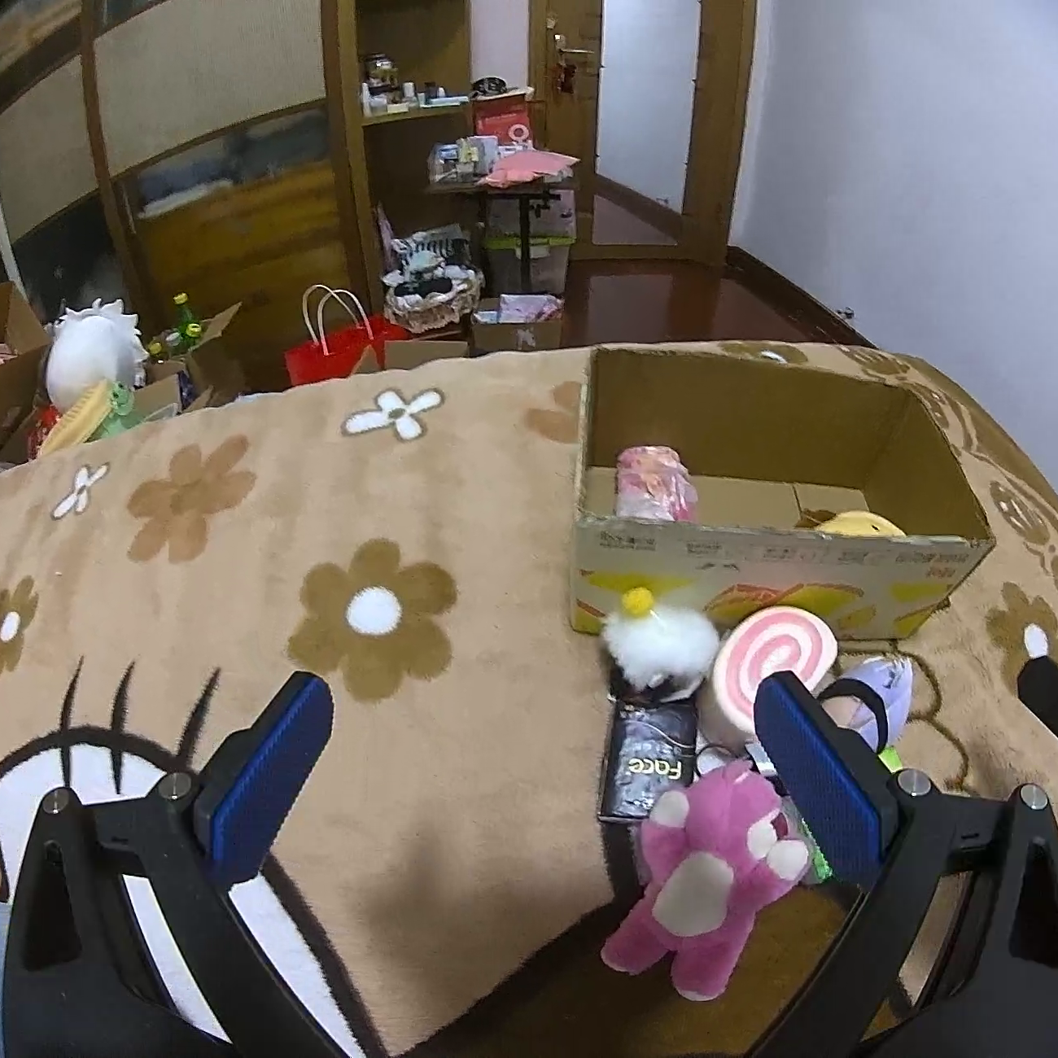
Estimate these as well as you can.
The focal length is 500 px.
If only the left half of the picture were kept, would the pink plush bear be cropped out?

yes

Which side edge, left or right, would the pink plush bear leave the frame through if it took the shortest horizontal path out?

right

